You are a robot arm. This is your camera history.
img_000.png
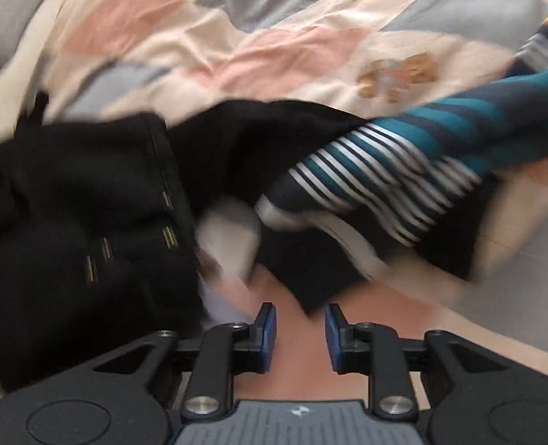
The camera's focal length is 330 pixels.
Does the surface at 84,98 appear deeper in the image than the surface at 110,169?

yes

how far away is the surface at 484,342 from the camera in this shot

about 18.7 centimetres

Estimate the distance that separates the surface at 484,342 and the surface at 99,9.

about 64.5 centimetres

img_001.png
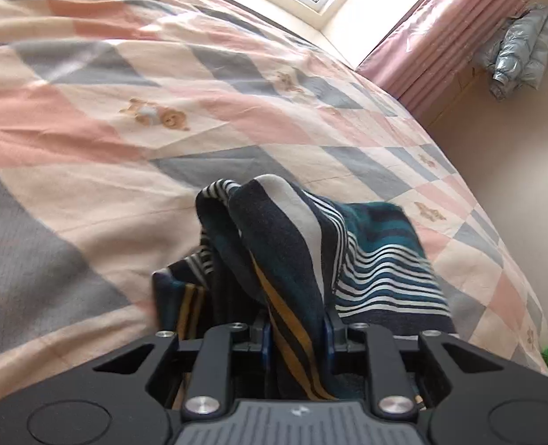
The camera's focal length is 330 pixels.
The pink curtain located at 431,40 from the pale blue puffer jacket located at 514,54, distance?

about 47.6 centimetres

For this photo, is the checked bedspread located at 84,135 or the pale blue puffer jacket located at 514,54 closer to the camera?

the checked bedspread

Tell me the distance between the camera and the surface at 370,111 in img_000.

about 29.3 centimetres

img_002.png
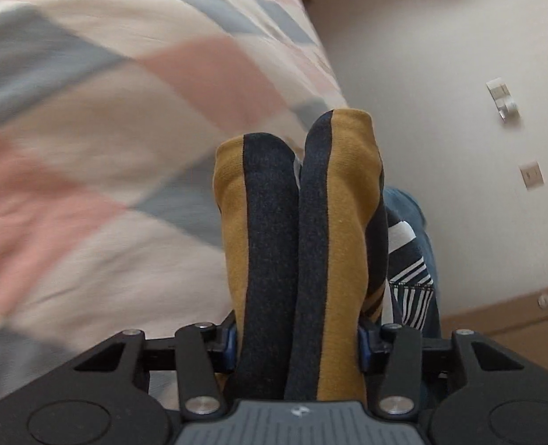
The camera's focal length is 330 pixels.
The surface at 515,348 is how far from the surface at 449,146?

about 96.8 centimetres

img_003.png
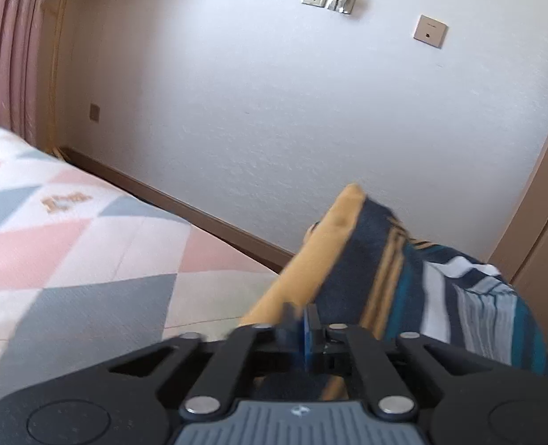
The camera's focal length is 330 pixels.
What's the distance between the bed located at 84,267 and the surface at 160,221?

about 13.2 centimetres

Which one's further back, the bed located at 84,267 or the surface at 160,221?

the surface at 160,221

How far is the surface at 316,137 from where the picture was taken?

about 114.6 centimetres

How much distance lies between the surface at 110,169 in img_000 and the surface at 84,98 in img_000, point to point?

about 23.3 centimetres

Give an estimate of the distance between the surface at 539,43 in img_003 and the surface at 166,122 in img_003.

about 149.7 centimetres

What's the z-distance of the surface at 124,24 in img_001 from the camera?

about 39.7 centimetres

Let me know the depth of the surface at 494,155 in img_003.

about 91.5 centimetres

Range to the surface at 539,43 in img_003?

about 70.3 centimetres

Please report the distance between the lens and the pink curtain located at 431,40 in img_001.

about 143.5 centimetres

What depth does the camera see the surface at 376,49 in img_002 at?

about 148.4 centimetres

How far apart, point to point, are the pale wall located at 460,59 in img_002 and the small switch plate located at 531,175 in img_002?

about 63.4 centimetres

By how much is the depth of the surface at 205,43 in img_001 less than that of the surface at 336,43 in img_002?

110.3 centimetres

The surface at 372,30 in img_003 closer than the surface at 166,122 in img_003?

yes

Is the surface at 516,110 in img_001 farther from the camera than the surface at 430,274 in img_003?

yes

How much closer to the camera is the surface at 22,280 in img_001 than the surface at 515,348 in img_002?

93.4 centimetres

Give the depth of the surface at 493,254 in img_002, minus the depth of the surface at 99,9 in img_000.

84.0 centimetres

